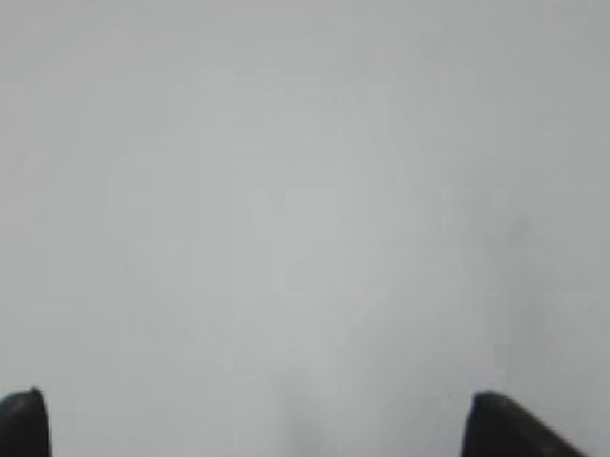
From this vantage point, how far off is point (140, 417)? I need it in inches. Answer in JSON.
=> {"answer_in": 11.9}
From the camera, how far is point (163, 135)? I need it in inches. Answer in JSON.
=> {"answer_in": 12.8}
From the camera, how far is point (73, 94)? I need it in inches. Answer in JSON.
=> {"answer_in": 13.1}
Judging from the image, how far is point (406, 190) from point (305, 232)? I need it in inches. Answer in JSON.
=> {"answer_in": 1.6}
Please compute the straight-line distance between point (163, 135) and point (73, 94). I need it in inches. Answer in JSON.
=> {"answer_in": 1.8}
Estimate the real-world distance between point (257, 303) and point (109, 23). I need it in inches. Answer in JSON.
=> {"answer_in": 5.4}
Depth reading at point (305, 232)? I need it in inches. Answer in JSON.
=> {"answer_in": 12.2}
